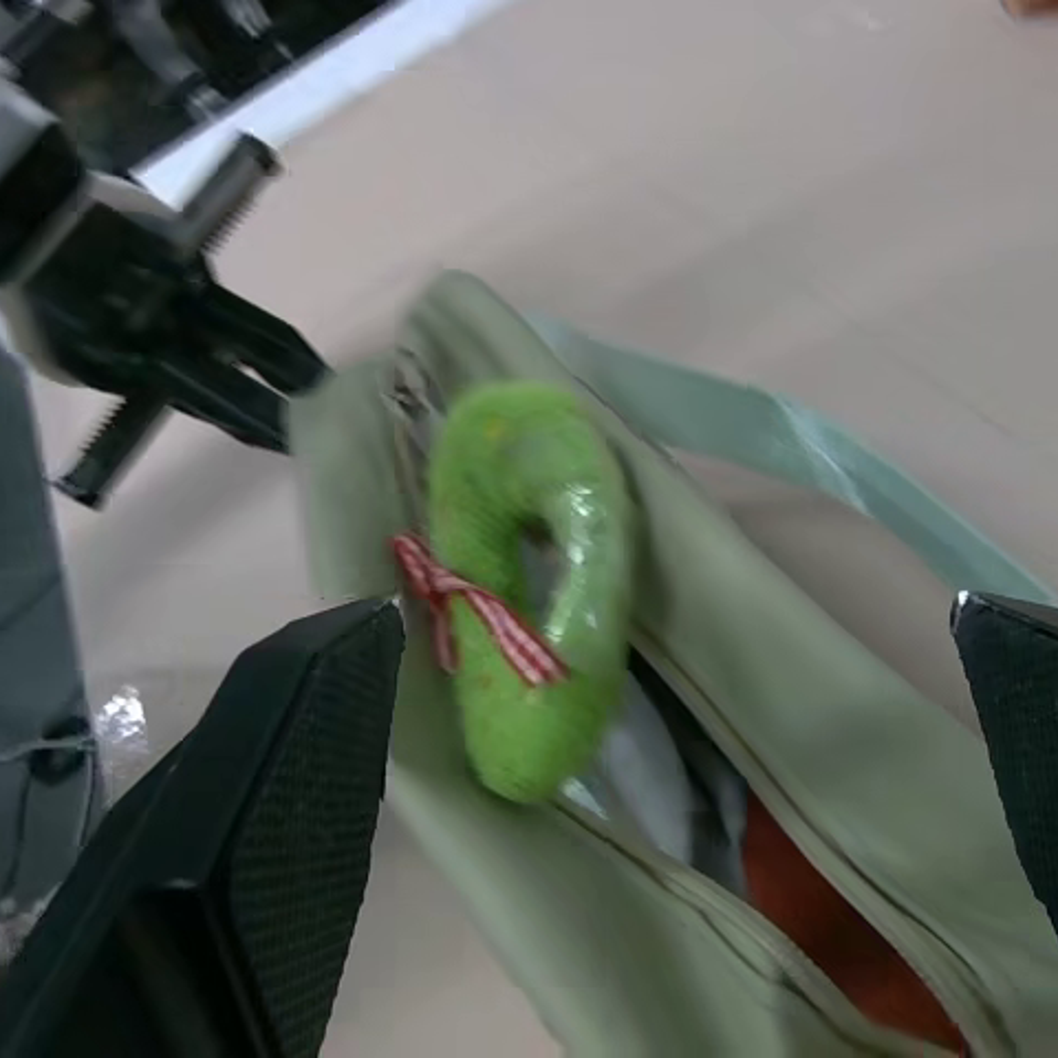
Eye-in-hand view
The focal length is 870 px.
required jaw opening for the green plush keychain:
4 cm.
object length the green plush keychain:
8 cm.
